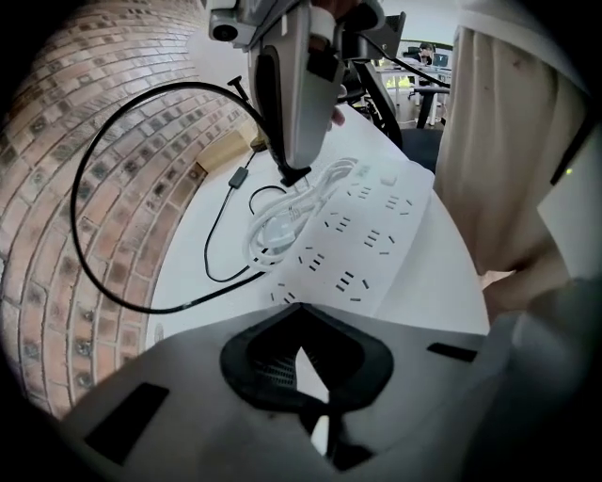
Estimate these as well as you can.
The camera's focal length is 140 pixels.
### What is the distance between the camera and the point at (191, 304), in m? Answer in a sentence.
The distance between the camera and the point at (191, 304) comes out to 0.19 metres.

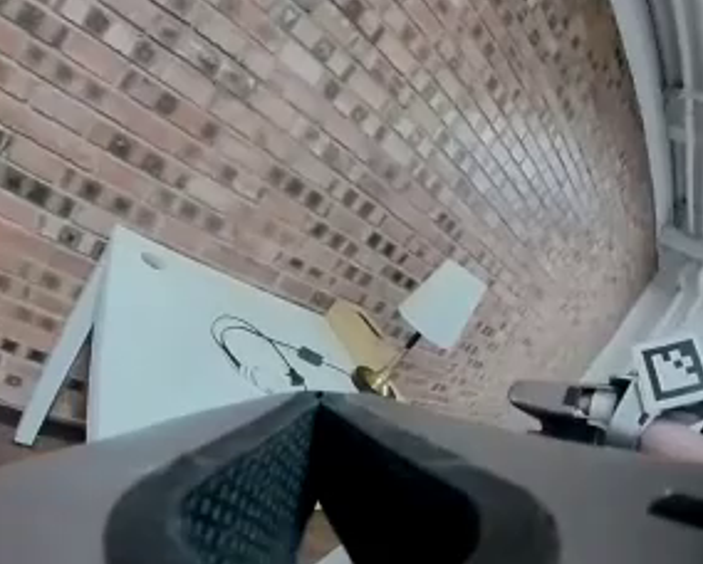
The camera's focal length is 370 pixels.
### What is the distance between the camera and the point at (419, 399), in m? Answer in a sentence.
The distance between the camera and the point at (419, 399) comes out to 1.85 metres.

